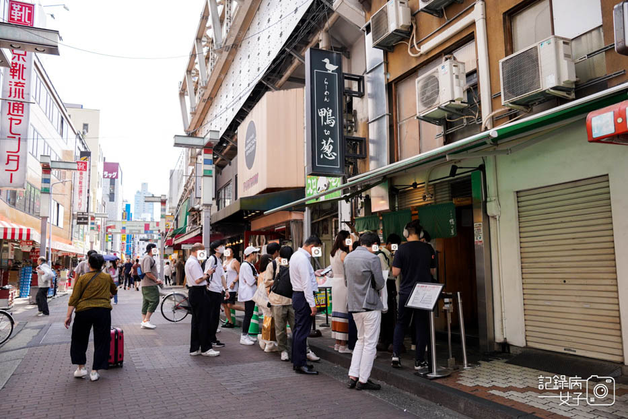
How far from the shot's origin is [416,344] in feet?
21.3

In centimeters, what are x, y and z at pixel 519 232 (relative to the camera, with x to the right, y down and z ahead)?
(328, 37, 733)

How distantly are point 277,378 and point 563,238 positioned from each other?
180 inches

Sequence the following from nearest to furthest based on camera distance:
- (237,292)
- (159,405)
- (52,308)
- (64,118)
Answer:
1. (159,405)
2. (237,292)
3. (52,308)
4. (64,118)

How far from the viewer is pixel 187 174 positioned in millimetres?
45438

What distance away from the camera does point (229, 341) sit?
385 inches

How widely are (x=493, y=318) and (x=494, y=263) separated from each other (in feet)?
2.97

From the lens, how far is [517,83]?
6809 mm

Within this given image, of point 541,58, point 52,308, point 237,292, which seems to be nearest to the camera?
point 541,58

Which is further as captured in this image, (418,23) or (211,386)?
(418,23)

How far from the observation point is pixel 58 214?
136ft

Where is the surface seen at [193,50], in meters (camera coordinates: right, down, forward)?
(-9.12, -12.04, 34.88)

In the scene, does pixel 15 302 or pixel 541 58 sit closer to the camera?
pixel 541 58

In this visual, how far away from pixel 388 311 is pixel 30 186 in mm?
31142

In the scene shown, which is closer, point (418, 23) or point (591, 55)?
point (591, 55)

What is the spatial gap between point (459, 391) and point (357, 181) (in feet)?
14.2

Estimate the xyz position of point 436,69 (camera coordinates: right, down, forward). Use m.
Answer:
(2.25, -2.58, 8.47)

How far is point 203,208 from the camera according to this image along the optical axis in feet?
55.5

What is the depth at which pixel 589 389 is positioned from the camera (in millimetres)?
5395

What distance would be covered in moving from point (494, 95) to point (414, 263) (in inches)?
130

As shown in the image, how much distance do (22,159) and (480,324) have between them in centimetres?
2263

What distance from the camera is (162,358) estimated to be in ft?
26.1

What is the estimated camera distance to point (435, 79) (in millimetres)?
8578
